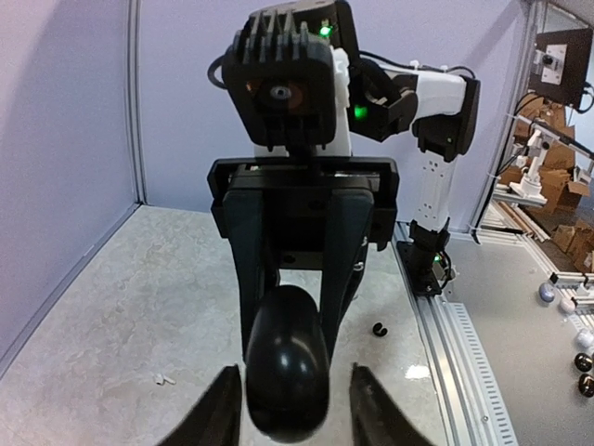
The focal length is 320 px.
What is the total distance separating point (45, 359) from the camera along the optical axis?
375 millimetres

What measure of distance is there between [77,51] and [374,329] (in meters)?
0.812

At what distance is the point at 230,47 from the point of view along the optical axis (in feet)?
0.295

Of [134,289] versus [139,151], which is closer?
[134,289]

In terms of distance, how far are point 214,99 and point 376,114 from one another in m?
0.616

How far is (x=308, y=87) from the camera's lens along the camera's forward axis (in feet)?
0.326

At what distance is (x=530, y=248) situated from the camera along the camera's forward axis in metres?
0.845

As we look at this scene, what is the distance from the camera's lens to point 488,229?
92.6cm

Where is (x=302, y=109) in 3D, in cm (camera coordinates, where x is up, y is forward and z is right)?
(4.0, 11.0, 0.3)

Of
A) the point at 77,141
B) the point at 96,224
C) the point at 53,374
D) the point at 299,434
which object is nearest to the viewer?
the point at 299,434

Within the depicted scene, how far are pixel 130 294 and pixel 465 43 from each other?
0.950 m

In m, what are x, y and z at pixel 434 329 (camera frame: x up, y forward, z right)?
(-0.213, 0.545, 0.271)

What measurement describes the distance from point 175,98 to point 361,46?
1.604 ft

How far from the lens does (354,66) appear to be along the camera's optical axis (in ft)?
0.718

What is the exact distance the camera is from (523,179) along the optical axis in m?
1.209

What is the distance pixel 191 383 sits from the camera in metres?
0.409

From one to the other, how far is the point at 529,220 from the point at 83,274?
154.98 inches

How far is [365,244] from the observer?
139mm

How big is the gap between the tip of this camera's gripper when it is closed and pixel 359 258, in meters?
0.064

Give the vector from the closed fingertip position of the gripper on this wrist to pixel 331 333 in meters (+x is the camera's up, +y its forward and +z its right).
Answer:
(0.006, 0.031, 0.015)

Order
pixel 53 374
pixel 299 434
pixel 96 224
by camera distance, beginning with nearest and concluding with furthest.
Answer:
pixel 299 434
pixel 53 374
pixel 96 224

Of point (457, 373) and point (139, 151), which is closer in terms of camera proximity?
point (457, 373)

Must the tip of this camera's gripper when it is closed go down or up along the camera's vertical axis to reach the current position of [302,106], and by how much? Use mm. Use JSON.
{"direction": "up", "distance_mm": 93}

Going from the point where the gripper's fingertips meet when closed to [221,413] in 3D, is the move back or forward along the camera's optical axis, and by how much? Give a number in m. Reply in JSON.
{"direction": "back", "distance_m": 0.027}

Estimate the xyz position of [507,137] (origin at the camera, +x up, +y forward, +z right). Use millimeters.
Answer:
(224, 721, 589)

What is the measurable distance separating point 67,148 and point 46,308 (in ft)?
1.076

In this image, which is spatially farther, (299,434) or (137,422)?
(137,422)
